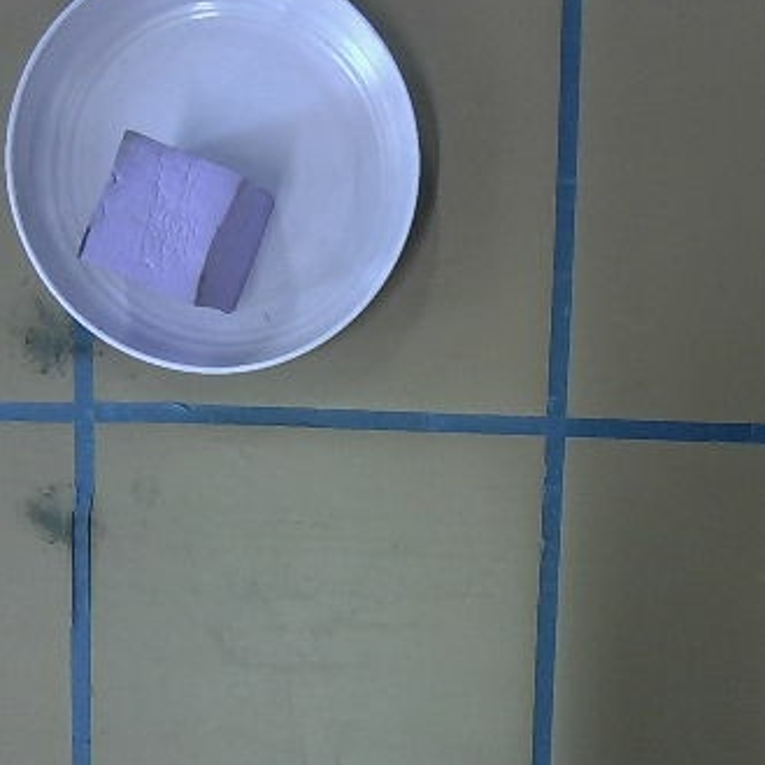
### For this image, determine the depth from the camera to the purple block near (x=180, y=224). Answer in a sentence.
The purple block near (x=180, y=224) appears at a camera distance of 47.7 centimetres.

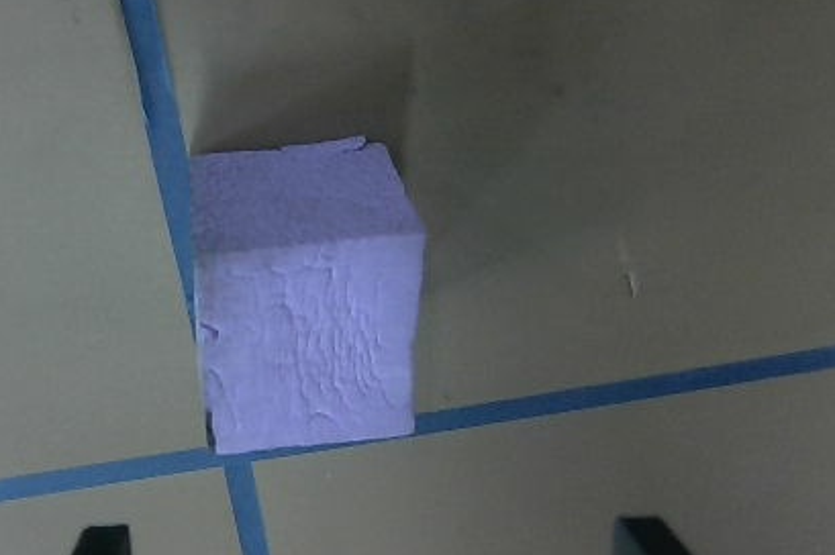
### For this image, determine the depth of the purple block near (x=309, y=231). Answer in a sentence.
The purple block near (x=309, y=231) appears at a camera distance of 23.3 centimetres.

